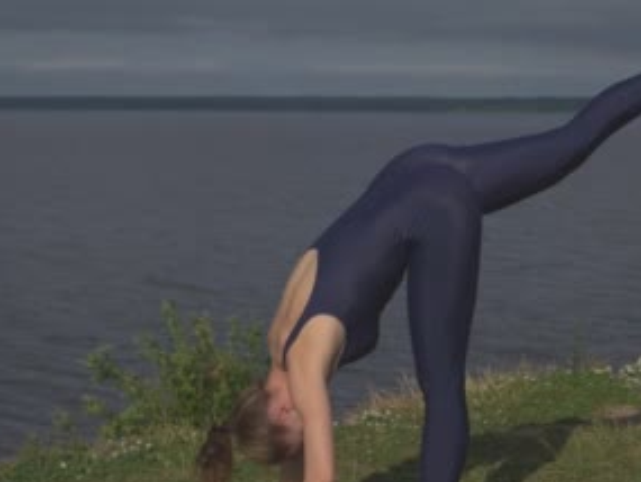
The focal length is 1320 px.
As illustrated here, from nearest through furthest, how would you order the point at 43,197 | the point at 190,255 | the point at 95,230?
the point at 190,255 < the point at 95,230 < the point at 43,197

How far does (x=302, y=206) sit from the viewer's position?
62163mm

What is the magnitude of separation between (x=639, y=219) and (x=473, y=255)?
50529mm

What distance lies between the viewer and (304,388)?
7373 mm

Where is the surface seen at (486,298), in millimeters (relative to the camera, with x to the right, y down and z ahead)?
(4253, 1466, 33510)

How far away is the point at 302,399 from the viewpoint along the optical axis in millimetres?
7375

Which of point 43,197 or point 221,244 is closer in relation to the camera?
point 221,244

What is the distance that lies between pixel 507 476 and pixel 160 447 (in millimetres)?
3180

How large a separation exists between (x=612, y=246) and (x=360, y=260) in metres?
39.7

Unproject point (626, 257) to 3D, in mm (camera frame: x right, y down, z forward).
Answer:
(10005, 557, 42690)

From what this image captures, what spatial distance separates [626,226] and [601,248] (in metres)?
8.87

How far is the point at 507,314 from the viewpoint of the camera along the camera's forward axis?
3113cm

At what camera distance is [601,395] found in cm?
1376

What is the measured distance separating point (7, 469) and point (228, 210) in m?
48.7

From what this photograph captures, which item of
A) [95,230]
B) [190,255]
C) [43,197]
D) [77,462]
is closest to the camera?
[77,462]

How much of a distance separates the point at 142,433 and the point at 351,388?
30.3 feet

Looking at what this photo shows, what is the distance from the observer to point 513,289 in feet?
116

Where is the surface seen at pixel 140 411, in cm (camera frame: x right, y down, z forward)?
(-187, 177, 1387)

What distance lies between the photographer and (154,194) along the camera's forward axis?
70.7 meters

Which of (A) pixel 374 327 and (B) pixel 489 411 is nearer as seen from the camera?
(A) pixel 374 327

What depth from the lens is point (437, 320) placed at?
8.08m

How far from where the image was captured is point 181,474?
35.8 feet
